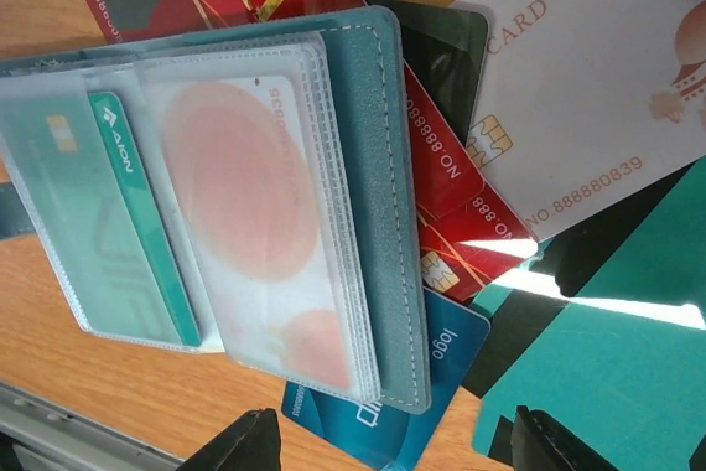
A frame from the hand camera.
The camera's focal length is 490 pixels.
Prompt: I'd like the distance from the camera to the red card seen at (479,241). Answer in cm.
Response: Approx. 11.9 centimetres

Prompt: you're the gripper. is the dark VIP card seen at (444,40) less than 12 centimetres from your fingertips?
Response: Yes

Prompt: In the photo, does the red card seen at (479,241) appear to the left of the hand?
Response: No

